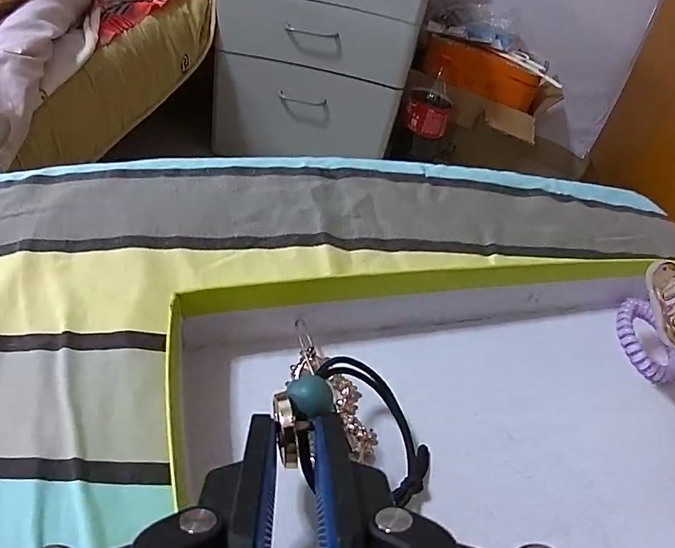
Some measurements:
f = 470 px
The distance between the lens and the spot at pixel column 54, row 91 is 504 mm.
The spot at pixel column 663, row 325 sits 173 mm from the camera.
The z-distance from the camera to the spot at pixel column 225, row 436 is 147 mm.
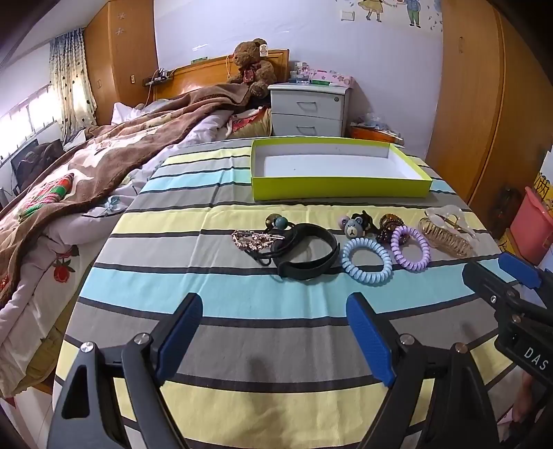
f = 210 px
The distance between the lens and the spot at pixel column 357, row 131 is 1097 mm.
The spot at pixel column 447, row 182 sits 762 mm from the camera.
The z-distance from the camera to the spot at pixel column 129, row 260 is 202 mm.
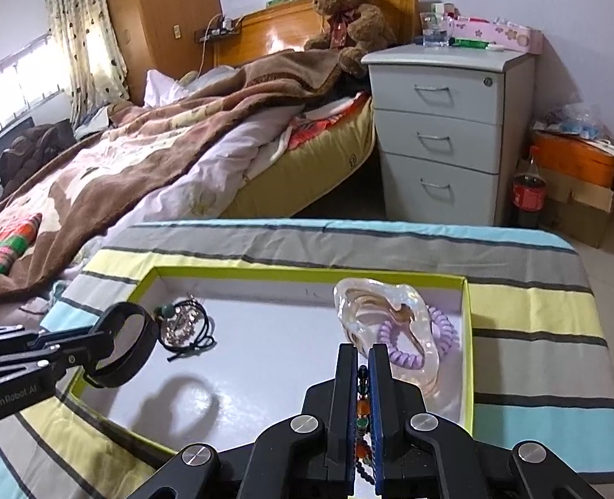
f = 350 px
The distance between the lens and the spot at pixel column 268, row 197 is 847 mm.
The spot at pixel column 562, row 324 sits 194 mm from the camera.
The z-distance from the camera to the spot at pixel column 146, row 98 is 1831 mm.
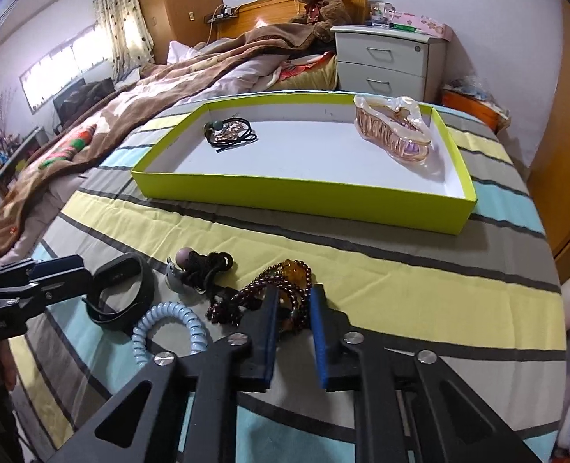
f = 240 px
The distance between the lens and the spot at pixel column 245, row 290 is 123 mm.
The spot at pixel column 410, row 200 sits 123 mm from the camera.
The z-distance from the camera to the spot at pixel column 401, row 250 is 134 mm.
